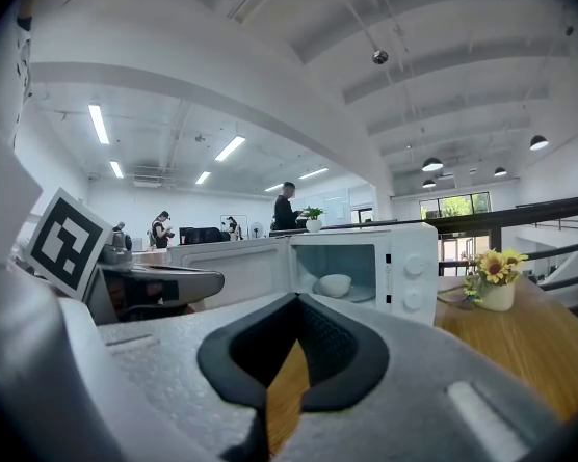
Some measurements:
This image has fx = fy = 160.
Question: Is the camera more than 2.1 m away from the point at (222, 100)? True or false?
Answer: false

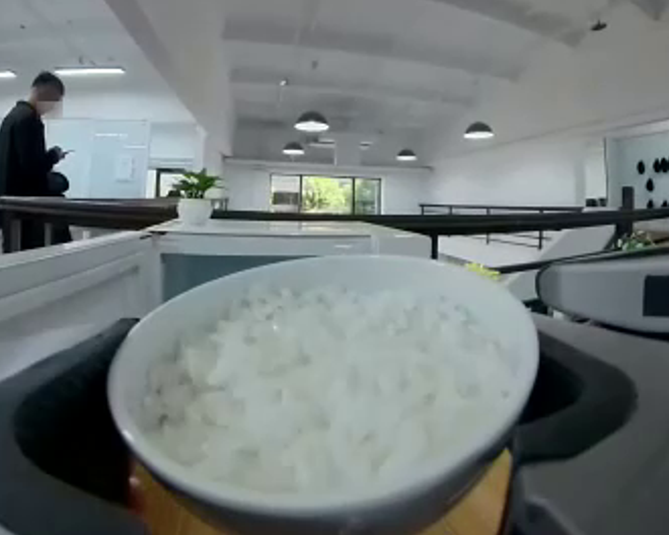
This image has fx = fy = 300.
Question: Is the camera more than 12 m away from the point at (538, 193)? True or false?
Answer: false

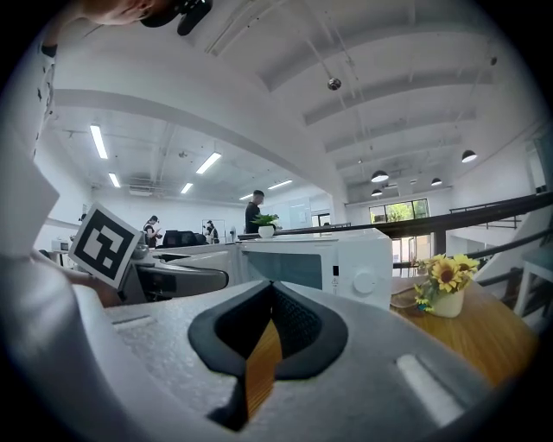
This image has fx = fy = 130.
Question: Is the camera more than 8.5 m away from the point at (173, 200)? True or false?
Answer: false

